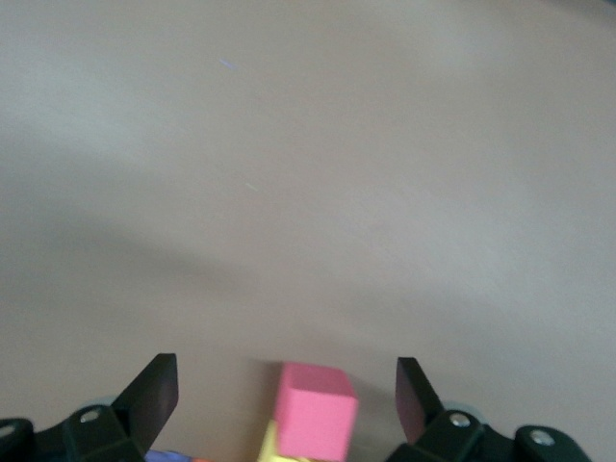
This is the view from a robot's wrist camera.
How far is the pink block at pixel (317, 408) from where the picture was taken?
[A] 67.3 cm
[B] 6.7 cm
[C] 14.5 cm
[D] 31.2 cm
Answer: D
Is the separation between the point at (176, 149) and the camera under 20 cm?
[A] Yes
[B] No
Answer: B
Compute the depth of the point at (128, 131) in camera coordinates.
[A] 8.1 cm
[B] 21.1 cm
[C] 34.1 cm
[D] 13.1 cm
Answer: C
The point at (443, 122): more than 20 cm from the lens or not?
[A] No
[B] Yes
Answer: B
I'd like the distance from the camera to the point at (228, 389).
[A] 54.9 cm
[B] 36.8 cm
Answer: B
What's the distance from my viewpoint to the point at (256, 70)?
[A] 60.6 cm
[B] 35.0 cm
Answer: B
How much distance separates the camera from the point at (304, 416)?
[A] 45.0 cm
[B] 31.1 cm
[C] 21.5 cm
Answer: B
